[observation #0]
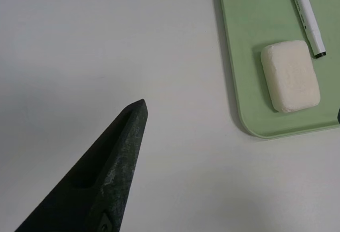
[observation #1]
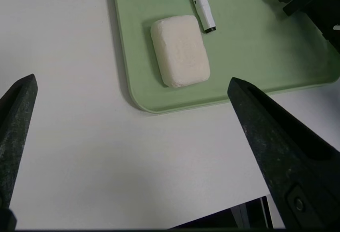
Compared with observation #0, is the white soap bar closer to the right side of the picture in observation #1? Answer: no
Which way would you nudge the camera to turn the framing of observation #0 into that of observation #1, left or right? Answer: right
